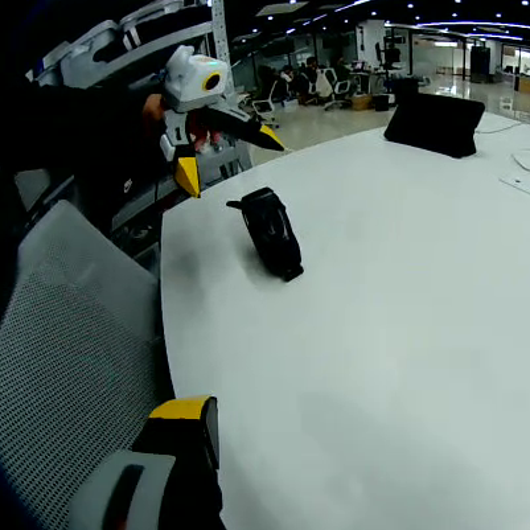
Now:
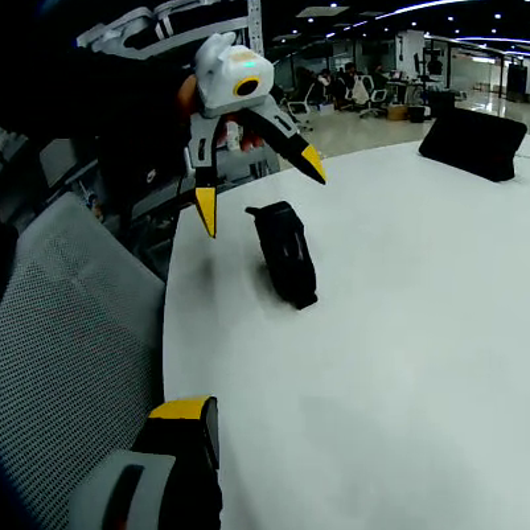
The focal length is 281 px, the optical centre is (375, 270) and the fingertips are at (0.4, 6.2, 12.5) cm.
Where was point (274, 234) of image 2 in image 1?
[259, 216]
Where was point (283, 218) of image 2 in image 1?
[266, 201]
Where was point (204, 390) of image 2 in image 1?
[205, 388]
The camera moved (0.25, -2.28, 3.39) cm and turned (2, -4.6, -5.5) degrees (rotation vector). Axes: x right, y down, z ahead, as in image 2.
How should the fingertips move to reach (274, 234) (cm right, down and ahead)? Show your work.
In image 1: (259, 216)
Lens distortion: too large to triangulate
Depth ≈ 24.9 cm
Right of the camera ≈ -9.4 cm
Down from the camera ≈ -3.4 cm
From the fingertips = (right, down, depth) - fingertips = (-9.4, -3.4, 24.9) - (0.4, 6.2, 12.5) = (-9.8, -9.6, 12.4) cm
Between the fingers? no
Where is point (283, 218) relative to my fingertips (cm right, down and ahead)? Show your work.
In image 1: (266, 201)
Lens distortion: too large to triangulate
Depth ≈ 25.4 cm
Right of the camera ≈ -8.7 cm
Down from the camera ≈ -4.9 cm
From the fingertips = (right, down, depth) - fingertips = (-8.7, -4.9, 25.4) - (0.4, 6.2, 12.5) = (-9.1, -11.1, 12.9) cm
Between the fingers? no
